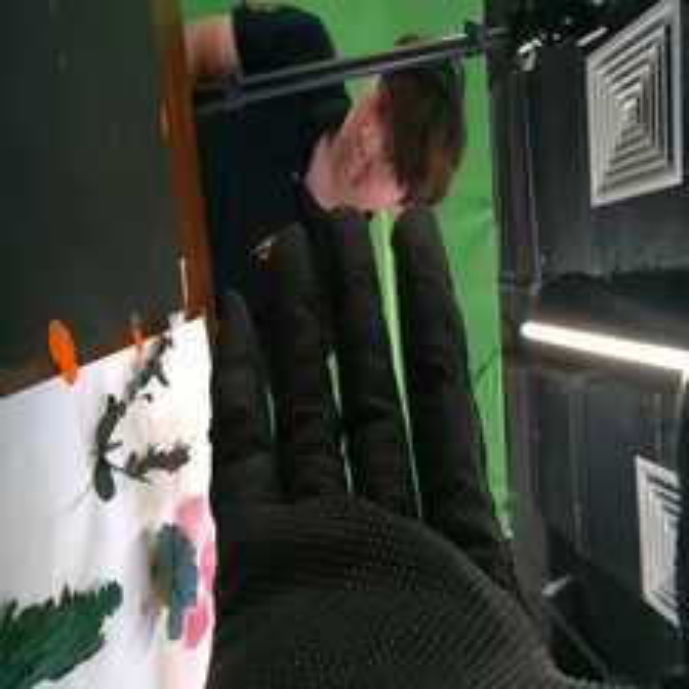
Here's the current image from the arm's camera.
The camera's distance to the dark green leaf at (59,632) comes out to 157 mm.
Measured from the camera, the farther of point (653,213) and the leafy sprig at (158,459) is point (653,213).
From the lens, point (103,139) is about 248 mm away.
